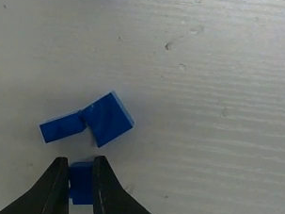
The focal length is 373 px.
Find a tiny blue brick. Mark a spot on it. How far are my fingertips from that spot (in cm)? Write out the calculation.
Where the fingertips would meet: at (82, 165), depth ~ 14.9 cm
Tiny blue brick: at (80, 179), depth ~ 15.2 cm
Forward = object depth - fingertip depth = 15.2 - 14.9 = 0.3 cm
Right of the fingertips ~ -0.1 cm
Down from the fingertips ~ 0.6 cm
Total distance = sqrt(forward**2 + right**2 + down**2) = sqrt(0.3**2 + (-0.1)**2 + 0.6**2) = 0.7 cm
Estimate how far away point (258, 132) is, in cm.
14.4
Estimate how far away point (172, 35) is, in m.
0.143
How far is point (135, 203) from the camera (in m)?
0.097
